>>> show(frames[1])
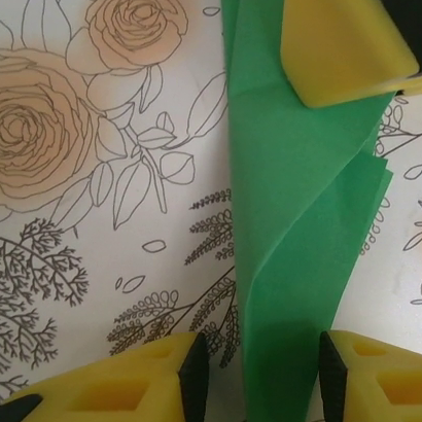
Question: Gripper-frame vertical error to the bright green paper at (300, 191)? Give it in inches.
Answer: Moving 1.2 in up aligns it.

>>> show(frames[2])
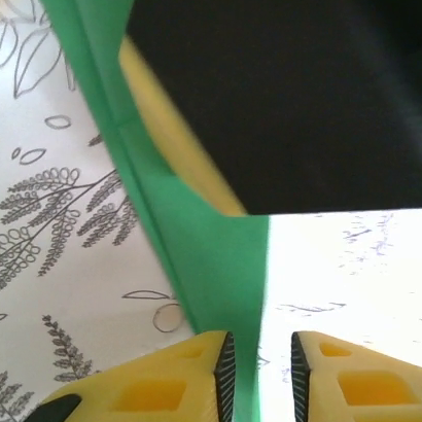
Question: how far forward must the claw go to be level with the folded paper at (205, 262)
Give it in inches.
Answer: Approx. 0.9 in.

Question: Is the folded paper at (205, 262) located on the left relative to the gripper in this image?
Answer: yep

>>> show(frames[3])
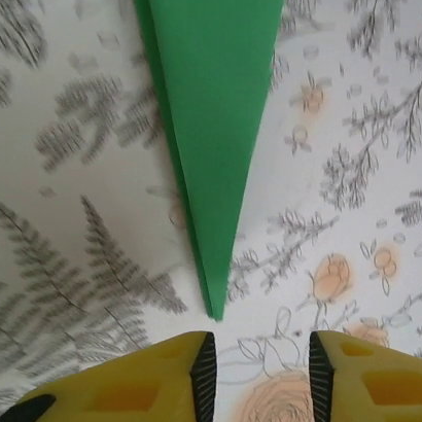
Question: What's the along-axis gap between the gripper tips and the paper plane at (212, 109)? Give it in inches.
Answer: Close to 2.5 in.

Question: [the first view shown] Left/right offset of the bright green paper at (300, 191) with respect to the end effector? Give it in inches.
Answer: 0.3 in right or so.

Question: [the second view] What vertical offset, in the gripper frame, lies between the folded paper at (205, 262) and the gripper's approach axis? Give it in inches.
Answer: Nudge it 0.3 in up.

